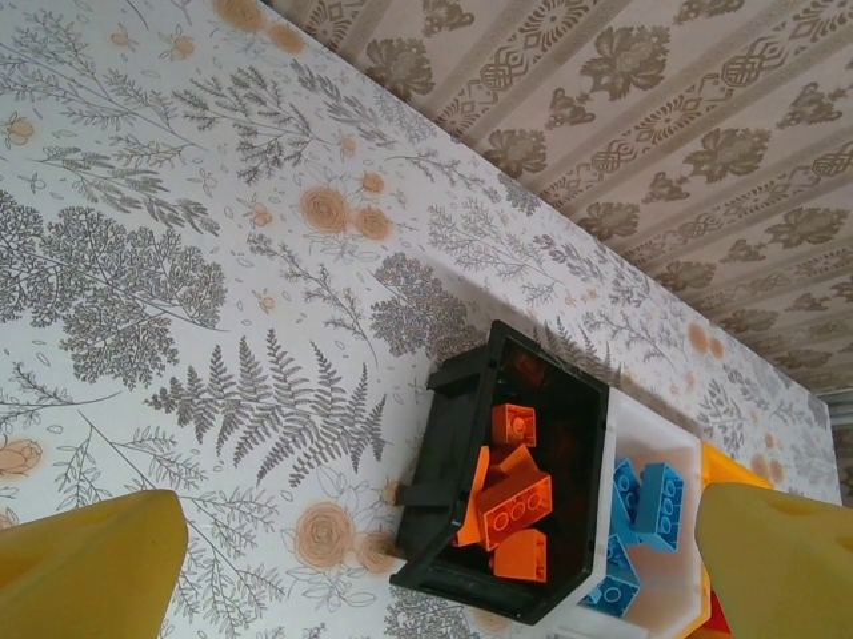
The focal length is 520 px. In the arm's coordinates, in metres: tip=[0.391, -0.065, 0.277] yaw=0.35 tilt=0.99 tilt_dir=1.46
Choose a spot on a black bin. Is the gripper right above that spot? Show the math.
Black bin: at (528, 373)
Spot straight below the gripper: (184, 528)
Offset right in the picture: about 0.222 m
Offset up in the picture: about 0.112 m
Picture right, in the arm's axes = (cos(yaw), sin(yaw)) = (cos(0.35), sin(0.35)) = (0.939, 0.343)
Picture up, in the arm's axes = (-sin(yaw), cos(yaw)) = (-0.343, 0.939)
Move = offset right * picture right + offset up * picture up = 0.222 * (0.939, 0.343) + 0.112 * (-0.343, 0.939) = (0.170, 0.181) m
New position = tip + move = (0.391, -0.065) + (0.170, 0.181) = (0.561, 0.116) m
Length of the move = sqrt(0.170^2 + 0.181^2) = 0.248 m
Lined up (within 0.02 m)? 0.248 >= 0.02, so no
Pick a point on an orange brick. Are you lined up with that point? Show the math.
Orange brick: at (520, 555)
Spot straight below the gripper: (184, 528)
Offset right in the picture: about 0.205 m
Offset up in the picture: about -0.018 m
Picture right, in the arm's axes = (cos(yaw), sin(yaw)) = (cos(0.35), sin(0.35)) = (0.939, 0.343)
Picture up, in the arm's axes = (-sin(yaw), cos(yaw)) = (-0.343, 0.939)
Move = offset right * picture right + offset up * picture up = 0.205 * (0.939, 0.343) + (-0.018) * (-0.343, 0.939) = (0.199, 0.053) m
New position = tip + move = (0.391, -0.065) + (0.199, 0.053) = (0.590, -0.012) m
Length of the move = sqrt(0.199^2 + 0.053^2) = 0.206 m
Lined up (within 0.02 m)? 0.206 >= 0.02, so no
